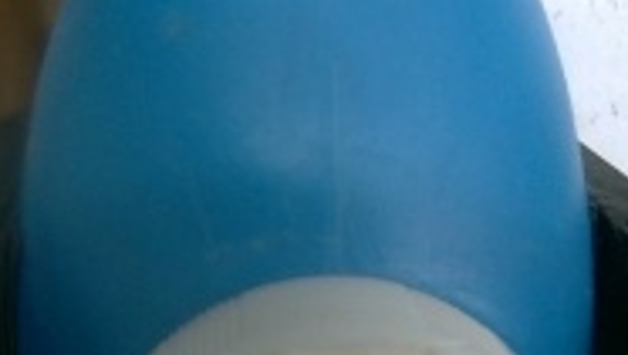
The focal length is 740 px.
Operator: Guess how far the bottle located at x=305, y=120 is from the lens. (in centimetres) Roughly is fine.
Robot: The bottle located at x=305, y=120 is at a depth of 7 cm.
